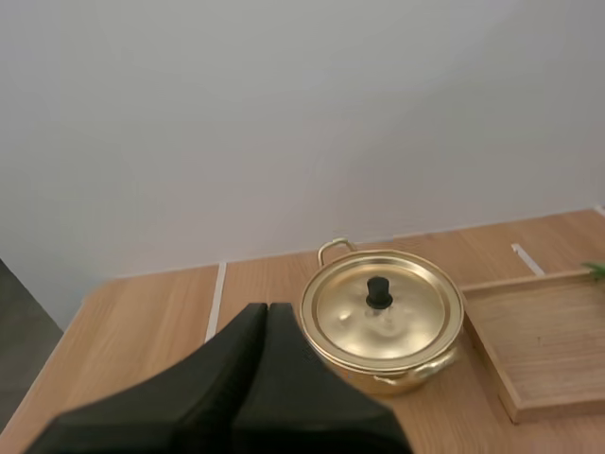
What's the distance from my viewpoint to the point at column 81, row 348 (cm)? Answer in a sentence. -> Looking through the camera, the point at column 81, row 348 is about 49.1 cm away.
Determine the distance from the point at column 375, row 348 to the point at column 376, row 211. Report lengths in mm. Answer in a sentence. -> A straight line from the point at column 375, row 348 to the point at column 376, row 211 would be 262 mm long.
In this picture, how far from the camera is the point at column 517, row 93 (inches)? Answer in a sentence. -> The point at column 517, row 93 is at a depth of 18.7 in.
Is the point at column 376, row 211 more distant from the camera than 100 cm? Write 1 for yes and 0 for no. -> 0
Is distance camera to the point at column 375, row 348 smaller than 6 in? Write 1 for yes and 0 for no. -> 0
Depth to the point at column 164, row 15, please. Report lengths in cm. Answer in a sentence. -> The point at column 164, row 15 is at a depth of 39.5 cm.
